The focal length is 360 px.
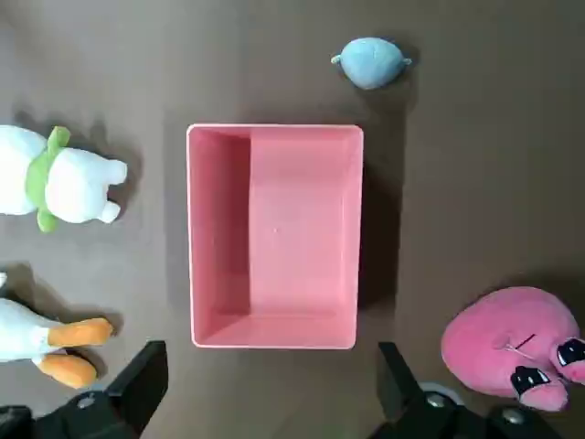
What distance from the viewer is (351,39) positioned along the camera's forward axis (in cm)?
55.5

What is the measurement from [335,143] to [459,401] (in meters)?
0.51

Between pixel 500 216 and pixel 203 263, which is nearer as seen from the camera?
pixel 203 263

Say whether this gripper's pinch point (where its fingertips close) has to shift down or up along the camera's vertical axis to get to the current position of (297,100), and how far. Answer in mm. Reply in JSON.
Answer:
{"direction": "up", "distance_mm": 249}

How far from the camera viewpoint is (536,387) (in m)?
0.44

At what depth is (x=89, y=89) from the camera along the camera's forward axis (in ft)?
1.88

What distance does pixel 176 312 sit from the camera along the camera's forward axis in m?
0.62

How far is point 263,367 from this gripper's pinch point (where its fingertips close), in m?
0.52

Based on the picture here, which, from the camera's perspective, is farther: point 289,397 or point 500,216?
point 289,397

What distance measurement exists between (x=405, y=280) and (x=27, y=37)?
0.73m

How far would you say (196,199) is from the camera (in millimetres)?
505

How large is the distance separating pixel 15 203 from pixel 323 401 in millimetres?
594

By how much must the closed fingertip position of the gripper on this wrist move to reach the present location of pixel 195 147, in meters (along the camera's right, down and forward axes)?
(-0.130, -0.158, 0.340)

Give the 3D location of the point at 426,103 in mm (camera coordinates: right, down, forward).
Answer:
(213, -188, 565)

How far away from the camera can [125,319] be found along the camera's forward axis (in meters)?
0.62

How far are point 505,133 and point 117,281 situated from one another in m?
0.70

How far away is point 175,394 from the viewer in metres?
0.64

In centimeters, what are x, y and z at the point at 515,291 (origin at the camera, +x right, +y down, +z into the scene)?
(35.1, 11.1, 55.7)

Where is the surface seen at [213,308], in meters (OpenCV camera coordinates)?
(-0.131, 0.143, 0.576)

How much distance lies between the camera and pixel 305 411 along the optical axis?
0.64 meters

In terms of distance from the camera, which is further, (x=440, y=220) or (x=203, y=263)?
(x=440, y=220)

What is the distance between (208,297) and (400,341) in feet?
1.11

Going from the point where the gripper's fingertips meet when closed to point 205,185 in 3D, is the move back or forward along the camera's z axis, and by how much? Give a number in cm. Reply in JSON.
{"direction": "forward", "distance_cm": 37.2}

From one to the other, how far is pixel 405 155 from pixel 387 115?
0.230ft

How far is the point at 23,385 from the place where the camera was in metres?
0.64
